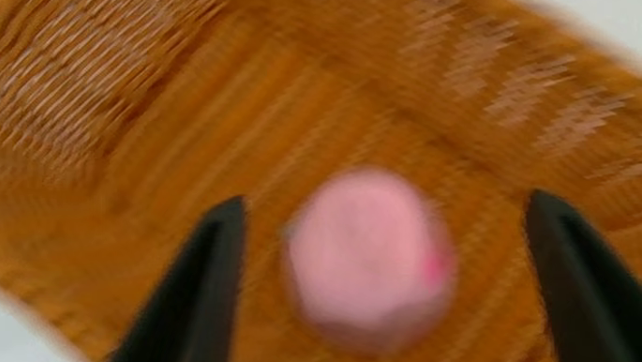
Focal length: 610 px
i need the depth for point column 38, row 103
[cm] About 26.2 centimeters from the camera.
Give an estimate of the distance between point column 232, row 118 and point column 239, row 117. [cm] Roughly 0.3 centimeters.
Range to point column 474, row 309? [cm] That's 26.8 centimeters.
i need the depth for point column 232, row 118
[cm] 30.7 centimeters from the camera.
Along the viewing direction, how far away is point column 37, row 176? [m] 0.271 meters or so.
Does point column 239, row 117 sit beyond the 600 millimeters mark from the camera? no
